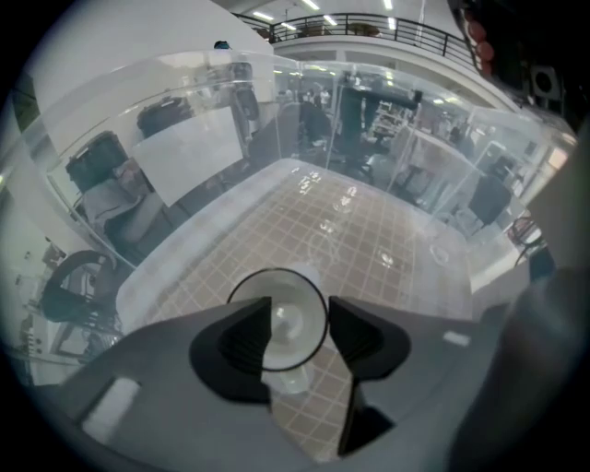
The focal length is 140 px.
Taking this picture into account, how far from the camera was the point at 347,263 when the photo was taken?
0.223 m

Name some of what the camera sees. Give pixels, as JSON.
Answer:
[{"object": "upright cup", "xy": [288, 318]}]

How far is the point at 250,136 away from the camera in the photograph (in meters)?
0.230

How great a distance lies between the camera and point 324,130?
0.311m

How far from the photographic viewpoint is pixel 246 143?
23.4 cm

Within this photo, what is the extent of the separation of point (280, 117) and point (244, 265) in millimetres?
321

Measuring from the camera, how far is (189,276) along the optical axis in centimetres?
19.7

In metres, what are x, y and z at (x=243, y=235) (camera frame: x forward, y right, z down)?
(0.251, -0.099, 0.010)

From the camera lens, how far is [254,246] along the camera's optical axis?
0.238m

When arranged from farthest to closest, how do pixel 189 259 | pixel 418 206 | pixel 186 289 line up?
pixel 418 206 > pixel 189 259 > pixel 186 289

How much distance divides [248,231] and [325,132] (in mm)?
313

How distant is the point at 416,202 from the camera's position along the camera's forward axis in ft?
0.979

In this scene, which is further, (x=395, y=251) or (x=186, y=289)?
(x=395, y=251)

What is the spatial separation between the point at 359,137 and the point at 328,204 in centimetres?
18.3

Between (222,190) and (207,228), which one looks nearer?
(207,228)

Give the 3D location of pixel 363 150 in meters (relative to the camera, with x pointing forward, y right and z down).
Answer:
(0.298, 0.166, -0.198)

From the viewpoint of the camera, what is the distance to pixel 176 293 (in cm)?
17.7

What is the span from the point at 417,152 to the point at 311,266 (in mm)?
335
